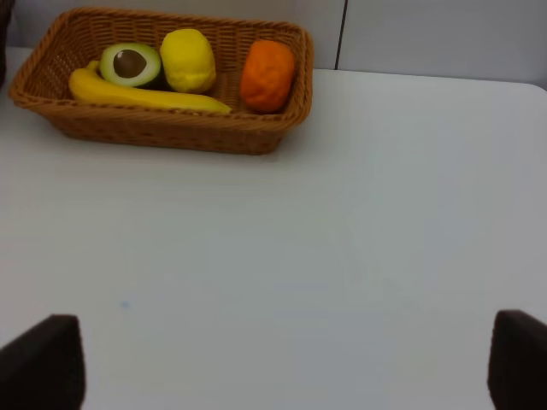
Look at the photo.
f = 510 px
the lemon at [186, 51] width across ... 5cm
